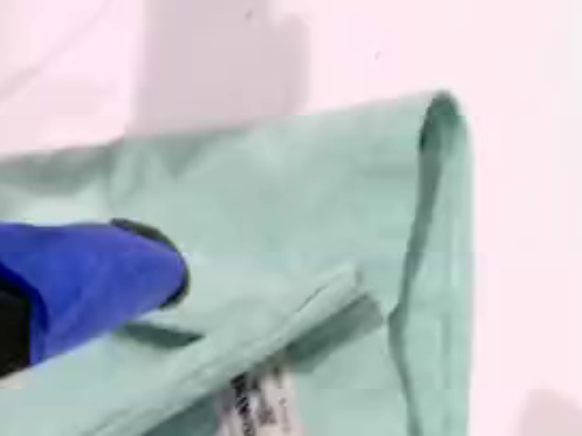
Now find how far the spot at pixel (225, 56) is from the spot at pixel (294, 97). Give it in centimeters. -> Somewhere around 2.5 centimeters.
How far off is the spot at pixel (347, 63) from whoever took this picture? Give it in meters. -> About 0.191 meters from the camera.
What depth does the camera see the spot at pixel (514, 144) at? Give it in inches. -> I'd say 6.5 inches.
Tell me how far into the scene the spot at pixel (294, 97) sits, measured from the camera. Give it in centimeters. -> The spot at pixel (294, 97) sits about 19.6 centimeters away.
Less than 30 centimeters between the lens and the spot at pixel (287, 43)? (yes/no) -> Yes
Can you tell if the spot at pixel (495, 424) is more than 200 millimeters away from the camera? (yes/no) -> No
